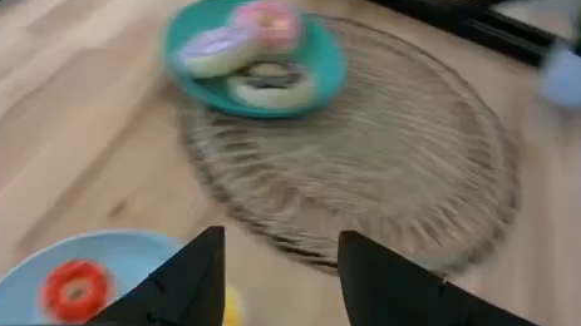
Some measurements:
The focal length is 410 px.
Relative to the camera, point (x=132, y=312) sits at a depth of 0.059 metres.
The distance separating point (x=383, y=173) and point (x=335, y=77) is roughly 0.124 metres.
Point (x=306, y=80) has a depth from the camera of 0.412 metres.
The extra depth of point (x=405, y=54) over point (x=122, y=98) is 0.162 metres.
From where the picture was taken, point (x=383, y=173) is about 0.426 metres away.
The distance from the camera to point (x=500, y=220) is 0.429 metres.
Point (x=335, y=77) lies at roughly 0.469 metres from the camera.
